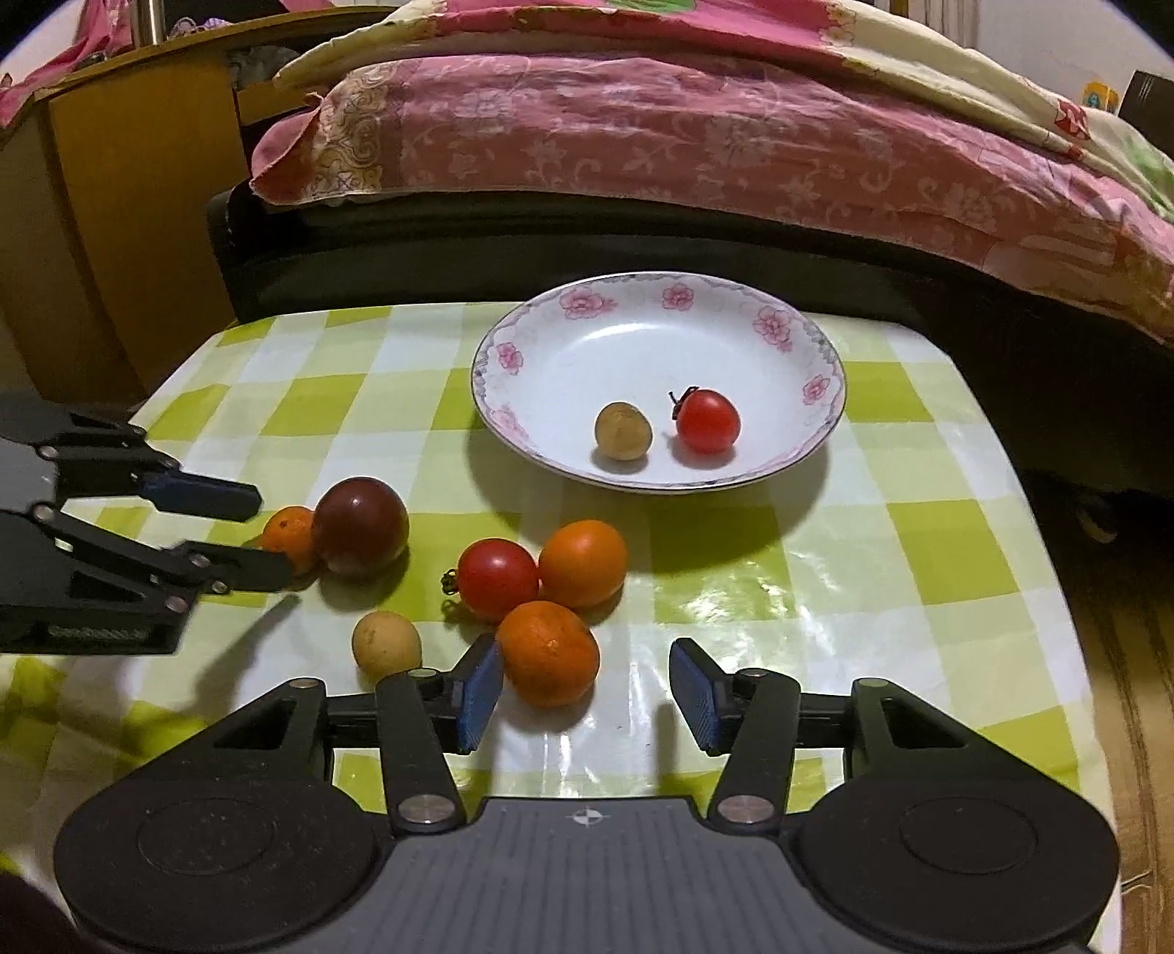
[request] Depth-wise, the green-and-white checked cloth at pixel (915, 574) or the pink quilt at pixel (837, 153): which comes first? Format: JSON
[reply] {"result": "green-and-white checked cloth"}
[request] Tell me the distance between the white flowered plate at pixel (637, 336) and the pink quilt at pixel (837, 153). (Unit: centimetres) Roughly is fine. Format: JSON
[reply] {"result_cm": 18}
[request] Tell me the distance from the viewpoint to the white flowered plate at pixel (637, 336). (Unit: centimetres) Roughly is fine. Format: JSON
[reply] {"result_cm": 30}
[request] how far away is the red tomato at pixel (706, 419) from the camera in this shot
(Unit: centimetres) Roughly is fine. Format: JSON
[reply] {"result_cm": 23}
